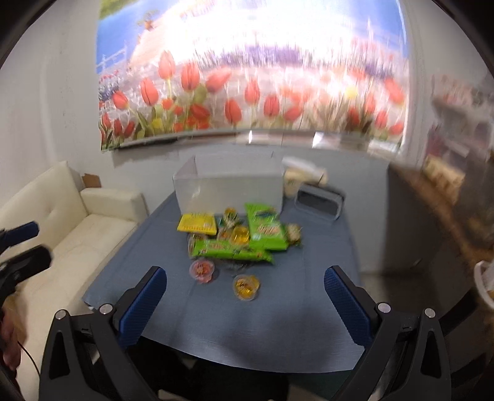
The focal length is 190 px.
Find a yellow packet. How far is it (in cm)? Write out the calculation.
Location: (197, 223)
Endpoints: (179, 221), (217, 225)
Size in the image = √((217 - 179)² + (225 - 221)²) = 38 px
Physical size ≈ 9.5 cm
Depth = focal length × physical size / size in the image = 190 × 9.5 / 38 = 47.5 cm
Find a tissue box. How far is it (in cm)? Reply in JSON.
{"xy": [301, 178], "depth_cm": 54.4}
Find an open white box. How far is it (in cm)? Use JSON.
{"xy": [228, 188], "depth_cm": 47.7}
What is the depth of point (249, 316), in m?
0.284
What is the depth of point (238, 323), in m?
0.273
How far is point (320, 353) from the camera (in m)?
0.216
